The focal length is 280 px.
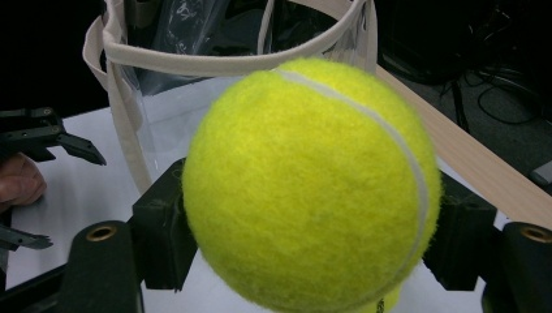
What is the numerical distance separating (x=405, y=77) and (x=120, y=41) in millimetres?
1630

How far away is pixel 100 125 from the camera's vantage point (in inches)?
15.89

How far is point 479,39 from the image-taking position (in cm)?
149.0

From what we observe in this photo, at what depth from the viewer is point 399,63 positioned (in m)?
1.602

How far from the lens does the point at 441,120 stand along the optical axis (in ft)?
1.468

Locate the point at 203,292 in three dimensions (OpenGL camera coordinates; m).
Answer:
(-0.068, -0.129, -0.267)

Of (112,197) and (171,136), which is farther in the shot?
(171,136)

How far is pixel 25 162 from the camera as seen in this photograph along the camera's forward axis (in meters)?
0.269

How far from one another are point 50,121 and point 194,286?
204 mm

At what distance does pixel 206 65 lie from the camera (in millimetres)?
137

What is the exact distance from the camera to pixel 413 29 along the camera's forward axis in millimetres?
1457

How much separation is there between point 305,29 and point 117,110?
0.995 feet

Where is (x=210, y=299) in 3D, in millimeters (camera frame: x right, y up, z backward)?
(-61, -134, -263)

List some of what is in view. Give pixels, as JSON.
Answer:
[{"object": "tennis ball", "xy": [313, 183]}]

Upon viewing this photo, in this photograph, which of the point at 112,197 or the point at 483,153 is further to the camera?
the point at 483,153

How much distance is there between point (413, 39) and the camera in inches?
58.60

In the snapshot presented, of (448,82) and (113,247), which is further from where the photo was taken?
(448,82)

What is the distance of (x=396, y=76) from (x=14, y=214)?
1.636 meters
